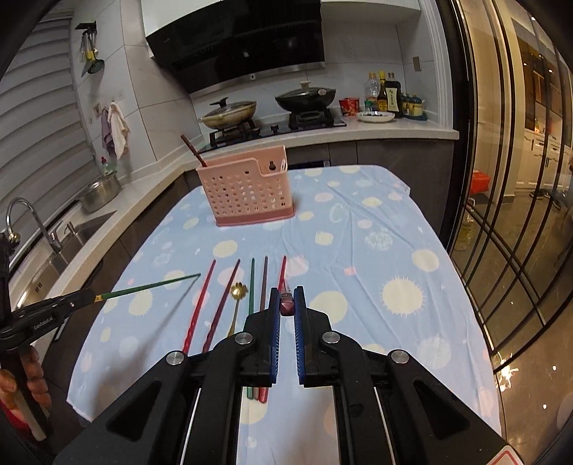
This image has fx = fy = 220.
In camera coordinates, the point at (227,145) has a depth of 97.7 centimeters.
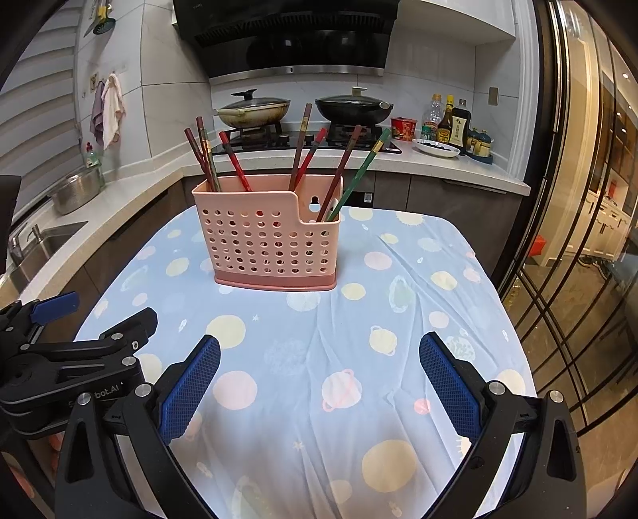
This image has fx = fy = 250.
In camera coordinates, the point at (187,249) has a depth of 42.1 centimeters.
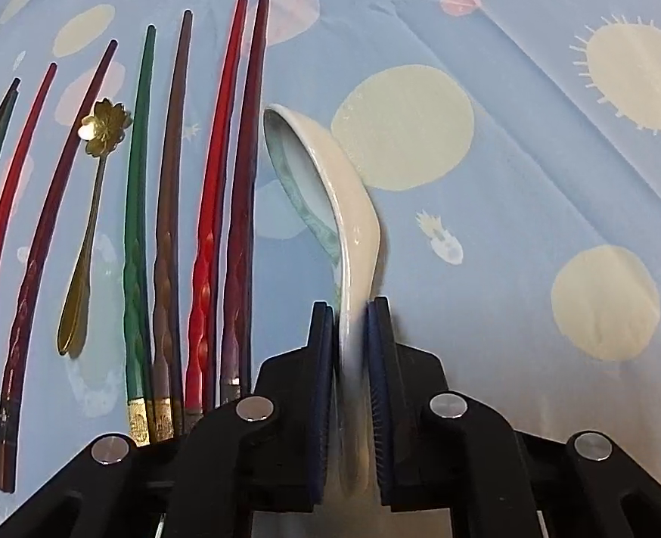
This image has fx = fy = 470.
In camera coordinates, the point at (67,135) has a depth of 20.7 centimeters.
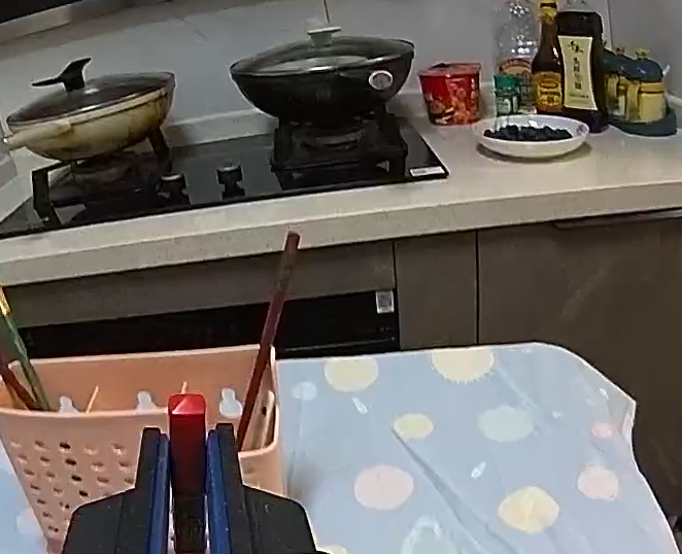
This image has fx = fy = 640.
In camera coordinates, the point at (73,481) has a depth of 37.4 centimeters.
